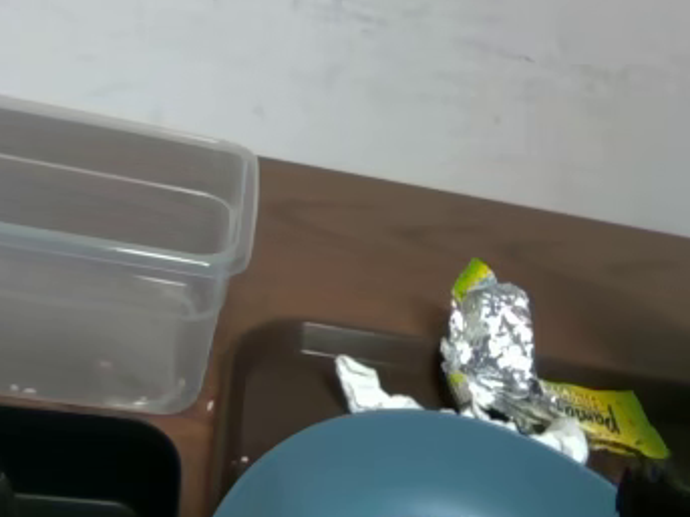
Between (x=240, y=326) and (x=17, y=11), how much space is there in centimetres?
34.7

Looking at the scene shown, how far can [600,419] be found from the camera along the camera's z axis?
0.39m

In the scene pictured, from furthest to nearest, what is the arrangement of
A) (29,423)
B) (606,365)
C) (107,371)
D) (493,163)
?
(493,163)
(606,365)
(107,371)
(29,423)

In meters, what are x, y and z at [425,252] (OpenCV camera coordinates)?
(0.065, -0.005, 0.537)

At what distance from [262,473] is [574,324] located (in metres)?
0.32

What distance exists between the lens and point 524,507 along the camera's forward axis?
29.0 centimetres

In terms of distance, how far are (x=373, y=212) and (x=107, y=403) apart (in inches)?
12.64

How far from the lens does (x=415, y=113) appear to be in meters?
0.61

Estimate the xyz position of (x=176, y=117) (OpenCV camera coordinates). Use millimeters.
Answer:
(-153, -127, 585)

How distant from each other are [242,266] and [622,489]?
205 mm

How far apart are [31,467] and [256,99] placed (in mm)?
404

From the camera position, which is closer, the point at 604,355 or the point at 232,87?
the point at 604,355

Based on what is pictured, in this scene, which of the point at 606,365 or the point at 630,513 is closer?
the point at 630,513

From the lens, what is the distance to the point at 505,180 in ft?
2.14

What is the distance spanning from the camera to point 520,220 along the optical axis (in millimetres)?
644

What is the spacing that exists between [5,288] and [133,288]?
5.3cm

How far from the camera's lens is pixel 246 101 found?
58.6 centimetres

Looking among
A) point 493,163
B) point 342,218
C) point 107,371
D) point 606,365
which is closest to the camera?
point 107,371

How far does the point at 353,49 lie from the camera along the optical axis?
1.879ft

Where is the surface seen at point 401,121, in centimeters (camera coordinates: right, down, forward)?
(5.1, -12.7, 61.0)

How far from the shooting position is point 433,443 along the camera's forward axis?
29.0cm

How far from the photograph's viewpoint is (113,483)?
0.26 metres
